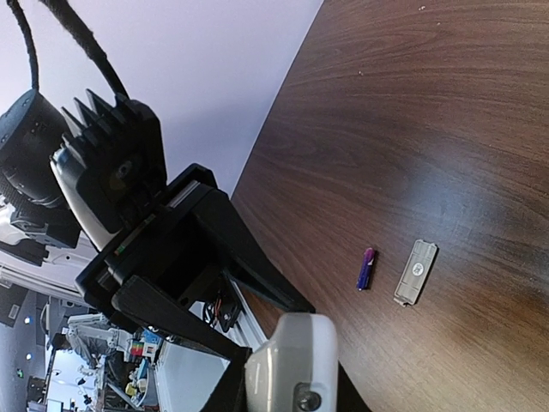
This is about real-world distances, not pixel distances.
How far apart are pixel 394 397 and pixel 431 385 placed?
4.0 cm

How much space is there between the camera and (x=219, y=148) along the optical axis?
2.190 feet

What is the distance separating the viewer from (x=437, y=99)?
266mm

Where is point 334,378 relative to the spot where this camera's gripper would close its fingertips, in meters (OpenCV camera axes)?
(0.010, -0.017, -0.038)

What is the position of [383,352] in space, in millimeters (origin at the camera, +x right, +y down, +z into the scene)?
(98, 138, 236)

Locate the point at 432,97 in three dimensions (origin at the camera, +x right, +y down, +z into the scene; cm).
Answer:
(16.8, -11.7, 27.3)

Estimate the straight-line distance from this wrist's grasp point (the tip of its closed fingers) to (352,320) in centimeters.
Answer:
21.4

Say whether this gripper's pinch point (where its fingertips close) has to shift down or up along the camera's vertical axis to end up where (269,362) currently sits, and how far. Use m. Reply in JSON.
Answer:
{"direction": "up", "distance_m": 0.021}

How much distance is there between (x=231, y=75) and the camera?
0.62m

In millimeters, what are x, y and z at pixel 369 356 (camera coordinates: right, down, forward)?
(88, 147, 247)

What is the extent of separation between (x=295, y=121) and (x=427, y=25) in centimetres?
29.1

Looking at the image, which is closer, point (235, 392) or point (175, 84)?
point (235, 392)

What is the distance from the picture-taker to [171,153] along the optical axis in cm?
62.9

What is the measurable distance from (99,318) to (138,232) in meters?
1.34

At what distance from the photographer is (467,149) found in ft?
0.74

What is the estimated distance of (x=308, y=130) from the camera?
47.5 cm

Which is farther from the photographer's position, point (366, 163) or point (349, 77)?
point (349, 77)

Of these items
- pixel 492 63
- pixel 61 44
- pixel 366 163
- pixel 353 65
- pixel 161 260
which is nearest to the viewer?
pixel 161 260

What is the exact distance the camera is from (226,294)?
0.51m

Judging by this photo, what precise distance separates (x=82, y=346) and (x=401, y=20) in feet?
11.97

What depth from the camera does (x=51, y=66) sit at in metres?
0.46

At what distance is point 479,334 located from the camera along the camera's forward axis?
0.557 ft

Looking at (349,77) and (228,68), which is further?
(228,68)

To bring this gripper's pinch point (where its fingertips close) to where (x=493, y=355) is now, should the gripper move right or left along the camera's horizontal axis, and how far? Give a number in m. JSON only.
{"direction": "right", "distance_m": 0.156}

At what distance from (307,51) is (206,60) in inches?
8.98

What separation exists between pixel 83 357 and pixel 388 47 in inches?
145.48

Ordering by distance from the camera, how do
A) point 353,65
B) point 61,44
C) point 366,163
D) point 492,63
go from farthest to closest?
1. point 61,44
2. point 353,65
3. point 366,163
4. point 492,63
